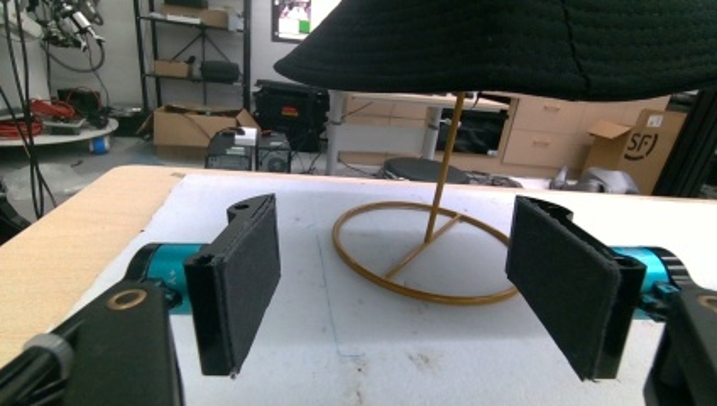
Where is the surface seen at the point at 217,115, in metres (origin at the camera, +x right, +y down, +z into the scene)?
(-0.920, -0.567, 2.408)

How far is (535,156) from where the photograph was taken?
2841 mm

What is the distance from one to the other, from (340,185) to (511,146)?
267.1 cm

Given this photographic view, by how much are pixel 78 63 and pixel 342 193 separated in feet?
10.010

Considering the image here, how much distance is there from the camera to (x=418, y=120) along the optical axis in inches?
98.29

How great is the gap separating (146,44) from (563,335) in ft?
10.724

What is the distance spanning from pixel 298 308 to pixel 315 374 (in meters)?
0.048

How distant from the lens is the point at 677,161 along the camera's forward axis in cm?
145.1

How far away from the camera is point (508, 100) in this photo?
2638mm

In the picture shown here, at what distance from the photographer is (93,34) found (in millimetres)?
2210

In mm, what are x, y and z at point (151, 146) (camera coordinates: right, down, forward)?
(-1410, -381, 2499)

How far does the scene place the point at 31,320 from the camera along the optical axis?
191 mm

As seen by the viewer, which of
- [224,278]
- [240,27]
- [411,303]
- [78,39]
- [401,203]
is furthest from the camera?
[240,27]

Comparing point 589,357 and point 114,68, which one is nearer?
point 589,357

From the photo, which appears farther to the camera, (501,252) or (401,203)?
(401,203)

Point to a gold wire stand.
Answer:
[423,254]

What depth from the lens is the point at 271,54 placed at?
2.840 meters

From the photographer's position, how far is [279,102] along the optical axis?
256.4 centimetres
